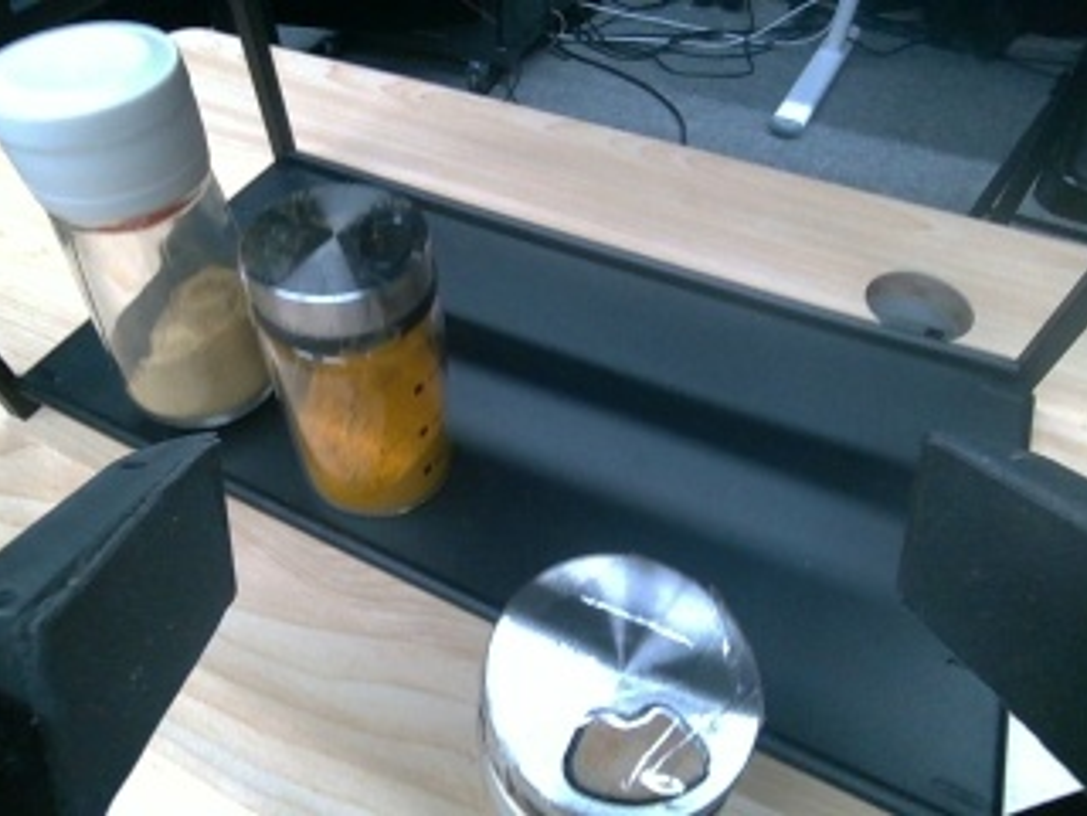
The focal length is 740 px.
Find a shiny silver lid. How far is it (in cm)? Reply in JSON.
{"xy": [619, 698], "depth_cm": 13.0}
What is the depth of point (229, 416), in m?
0.282
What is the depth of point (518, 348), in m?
0.319
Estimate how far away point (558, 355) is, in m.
0.317
